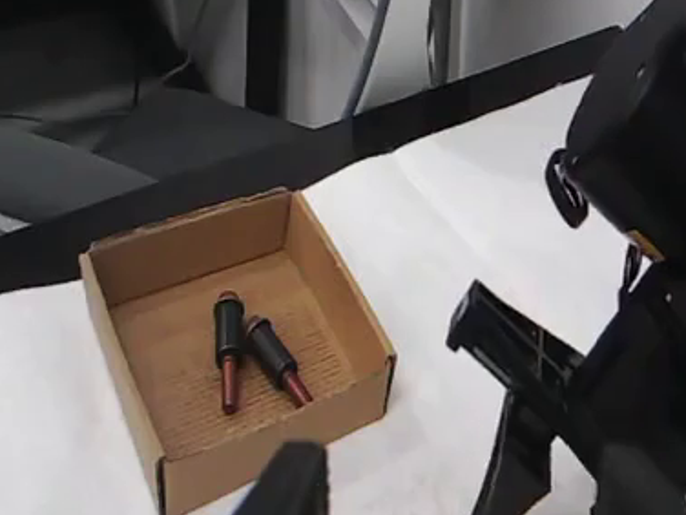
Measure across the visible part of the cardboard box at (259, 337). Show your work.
Actual span ≈ 12.9 cm
Edge pixels: (117, 386), (365, 301)
Span in the image = sqrt((365 - 117)^2 + (386 - 301)^2) = 262 px
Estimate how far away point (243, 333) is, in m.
0.486
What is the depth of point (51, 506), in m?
0.413
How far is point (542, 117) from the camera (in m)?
0.690
